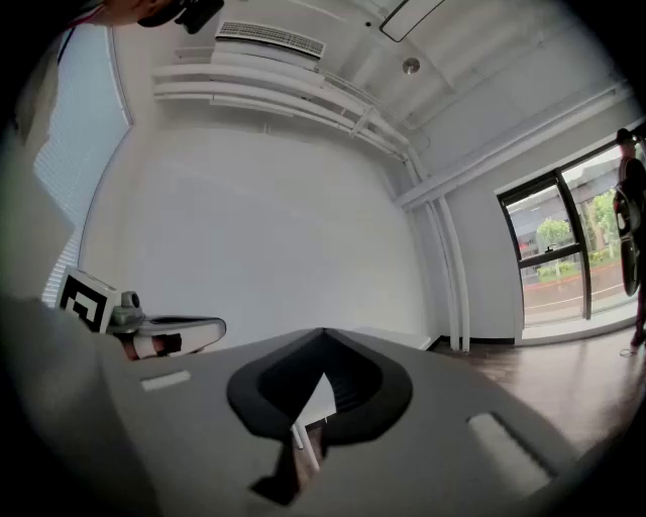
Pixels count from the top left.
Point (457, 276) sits 4.7ft from the camera.
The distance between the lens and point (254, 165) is 3.5ft.
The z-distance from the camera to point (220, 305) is 2.5ft.
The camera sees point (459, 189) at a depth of 4.6ft.
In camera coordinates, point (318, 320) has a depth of 3.4ft.
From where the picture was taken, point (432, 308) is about 5.7ft away.
